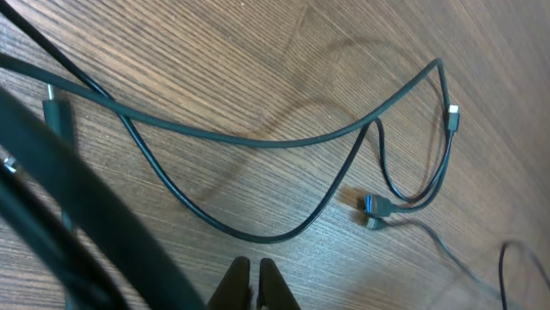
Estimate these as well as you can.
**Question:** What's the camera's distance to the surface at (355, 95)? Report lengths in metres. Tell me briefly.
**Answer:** The distance from the camera to the surface at (355, 95) is 0.235 m.

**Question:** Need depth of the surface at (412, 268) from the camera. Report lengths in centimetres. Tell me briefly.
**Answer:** Seen from the camera, the surface at (412, 268) lies at a depth of 29.0 cm.

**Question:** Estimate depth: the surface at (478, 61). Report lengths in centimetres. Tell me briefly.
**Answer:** From the viewpoint of this photo, the surface at (478, 61) is 33.6 cm away.

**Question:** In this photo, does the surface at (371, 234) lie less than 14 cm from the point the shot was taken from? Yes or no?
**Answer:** No.

